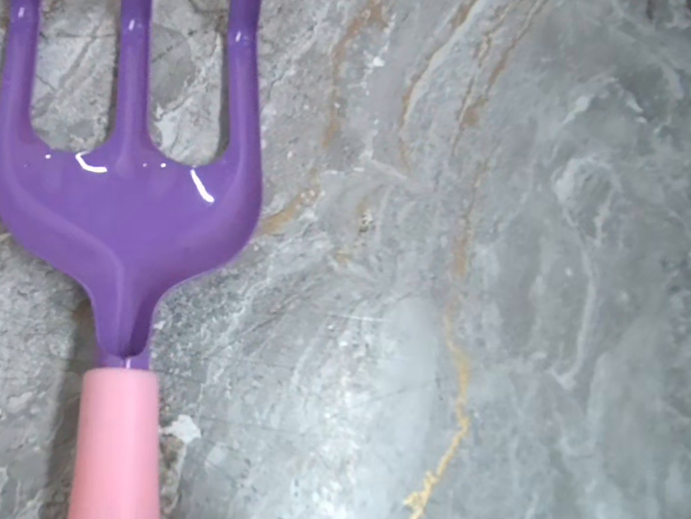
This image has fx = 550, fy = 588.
For the purple fork near [128, 195] and the spot at pixel [326, 192], which is farther from the camera?
=> the spot at pixel [326, 192]
For the spot at pixel [494, 510] and the spot at pixel [36, 240], which is farther from the camera?
=> the spot at pixel [494, 510]
For the spot at pixel [530, 262] and the spot at pixel [135, 156], which is farther from the camera?
=> the spot at pixel [530, 262]
For the spot at pixel [68, 165] and the spot at pixel [678, 78], which is farther from the camera?
=> the spot at pixel [678, 78]
I need the actual distance from the purple fork near [128, 195] to the spot at pixel [494, 510], not the on-screen one.
=> 11.7 cm
